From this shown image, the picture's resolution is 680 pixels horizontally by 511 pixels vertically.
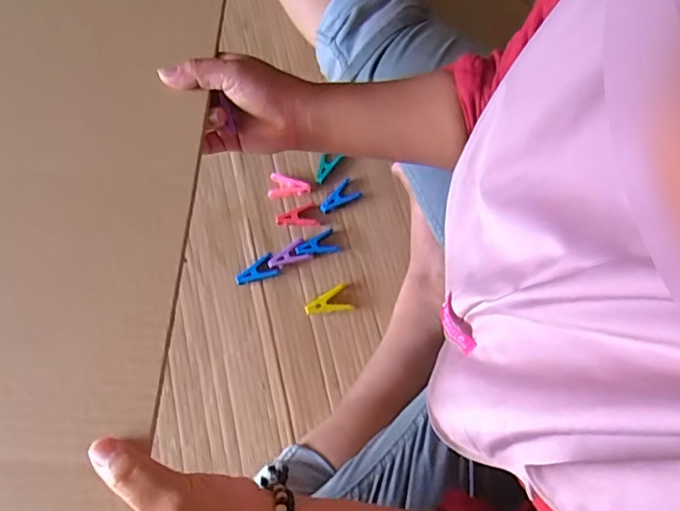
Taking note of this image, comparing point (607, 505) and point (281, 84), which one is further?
point (281, 84)

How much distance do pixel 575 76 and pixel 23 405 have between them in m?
0.356

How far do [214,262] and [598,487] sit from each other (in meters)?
0.523

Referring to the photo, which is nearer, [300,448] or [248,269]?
[300,448]

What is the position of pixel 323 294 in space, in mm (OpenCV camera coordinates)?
(-19, 46, 627)

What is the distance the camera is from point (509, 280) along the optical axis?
0.295 m

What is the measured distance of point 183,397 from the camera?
1.956 feet

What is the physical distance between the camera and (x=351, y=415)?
1.667 feet

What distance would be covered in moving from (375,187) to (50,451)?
0.475 meters

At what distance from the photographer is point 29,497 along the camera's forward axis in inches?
11.75

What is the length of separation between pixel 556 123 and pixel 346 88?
21.9 cm

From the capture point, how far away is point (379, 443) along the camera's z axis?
1.505 ft

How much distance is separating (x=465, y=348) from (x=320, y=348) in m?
0.285

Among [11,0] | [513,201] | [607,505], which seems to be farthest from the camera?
[11,0]

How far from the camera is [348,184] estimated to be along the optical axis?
68.1 centimetres

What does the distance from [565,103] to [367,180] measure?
1.406 ft

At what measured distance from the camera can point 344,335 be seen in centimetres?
62.4

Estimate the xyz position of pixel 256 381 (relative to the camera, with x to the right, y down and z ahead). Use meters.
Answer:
(-0.095, 0.143, 0.606)

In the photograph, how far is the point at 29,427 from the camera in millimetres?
315

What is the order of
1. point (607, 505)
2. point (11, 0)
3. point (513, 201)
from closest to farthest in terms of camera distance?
point (607, 505)
point (513, 201)
point (11, 0)

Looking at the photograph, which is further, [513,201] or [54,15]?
[54,15]

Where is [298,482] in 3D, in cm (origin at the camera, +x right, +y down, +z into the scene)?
(-3.6, 19.2, 45.2)

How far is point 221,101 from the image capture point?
43.7 cm
